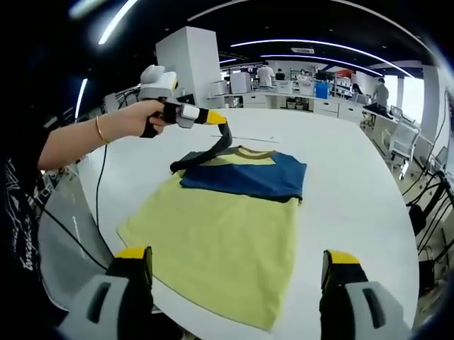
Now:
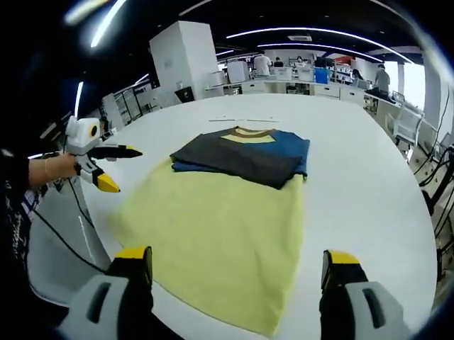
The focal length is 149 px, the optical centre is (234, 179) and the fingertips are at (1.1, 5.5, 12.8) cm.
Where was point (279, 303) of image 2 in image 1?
[276, 305]
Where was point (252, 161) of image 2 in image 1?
[253, 182]
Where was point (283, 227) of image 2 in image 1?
[279, 242]
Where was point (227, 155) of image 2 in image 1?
[230, 175]
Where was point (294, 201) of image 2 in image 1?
[289, 221]
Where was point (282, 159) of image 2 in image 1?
[281, 181]
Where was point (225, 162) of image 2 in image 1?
[229, 182]
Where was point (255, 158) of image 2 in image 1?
[255, 179]
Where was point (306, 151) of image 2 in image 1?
[303, 175]
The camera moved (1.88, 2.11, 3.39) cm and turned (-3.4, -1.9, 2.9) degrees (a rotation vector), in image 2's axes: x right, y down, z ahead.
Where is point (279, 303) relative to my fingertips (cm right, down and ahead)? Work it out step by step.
Match in image 1: (276, 305)
Lens distortion: too large to triangulate
Depth by eye ~ 11.0 cm
Right of the camera ~ 4.7 cm
Down from the camera ~ 12.9 cm
Offset = (right, down, depth) - fingertips = (4.7, 12.9, 11.0) - (1.1, 5.5, 12.8) = (3.6, 7.4, -1.8) cm
Would the fingertips close on that exact spot? no
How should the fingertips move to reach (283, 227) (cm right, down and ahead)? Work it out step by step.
Match in image 1: (279, 242)
Lens distortion: small
With the camera's turn undone = (279, 242) rotated by (3.4, 1.9, -2.9) degrees = (286, 230)
Disparity in x = 286 - 283 = 3 px, too small to triangulate
Depth by eye ~ 18.0 cm
Right of the camera ~ 6.4 cm
Down from the camera ~ 6.2 cm
Offset = (right, down, depth) - fingertips = (6.4, 6.2, 18.0) - (1.1, 5.5, 12.8) = (5.3, 0.7, 5.2) cm
Would the fingertips close on that exact spot? no
